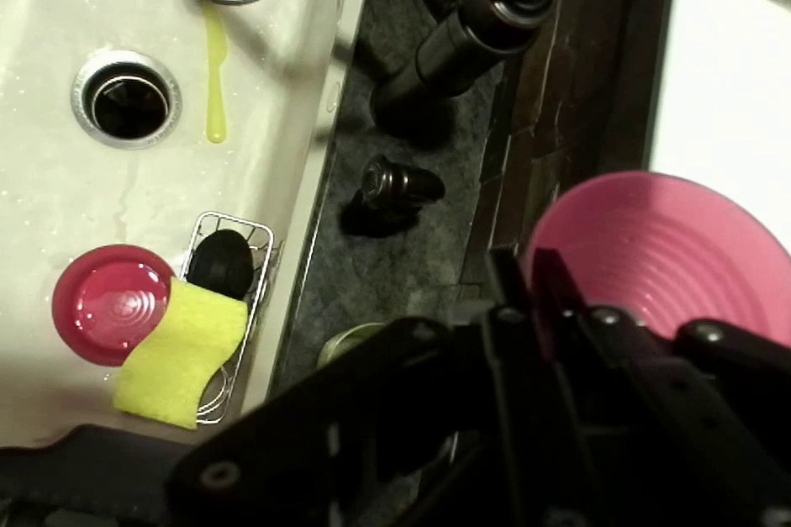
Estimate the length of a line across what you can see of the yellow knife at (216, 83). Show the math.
True span ≈ 16.5 cm
Edge pixels: (214, 6), (218, 142)
Span in pixels = √((218 - 214)² + (142 - 6)²) = 136 px
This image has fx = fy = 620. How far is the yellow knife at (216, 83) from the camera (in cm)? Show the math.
Depth = focal length · true span / span in pixels = 620 · 16.5 / 136 = 75.2 cm
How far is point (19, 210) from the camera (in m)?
0.65
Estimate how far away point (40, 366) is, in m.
0.62
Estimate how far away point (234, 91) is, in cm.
73.2
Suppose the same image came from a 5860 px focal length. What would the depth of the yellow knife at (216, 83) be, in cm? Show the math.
Depth = focal length · true span / span in pixels = 5860 · 16.5 / 136 = 711.0 cm
